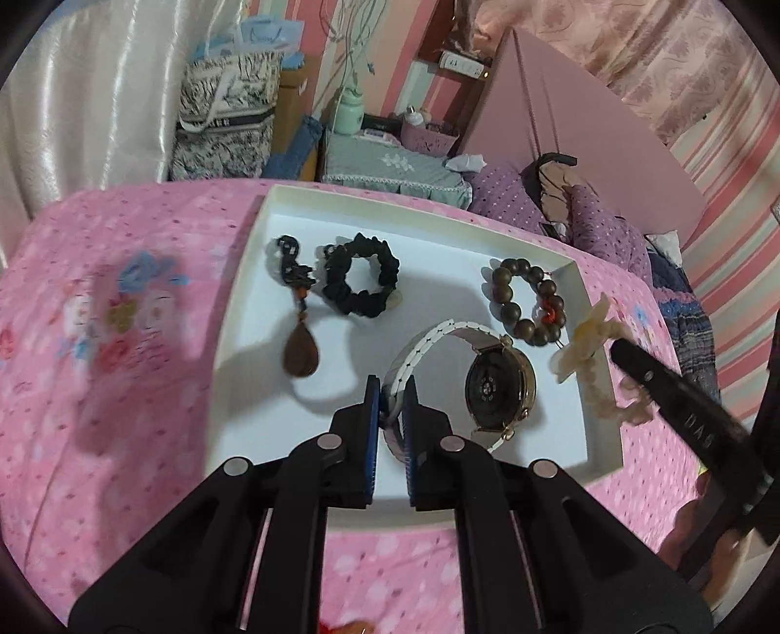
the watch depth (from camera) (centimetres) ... 13.6
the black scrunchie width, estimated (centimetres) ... 5.7
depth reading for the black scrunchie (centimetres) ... 21.8
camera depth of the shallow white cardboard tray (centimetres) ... 17.2
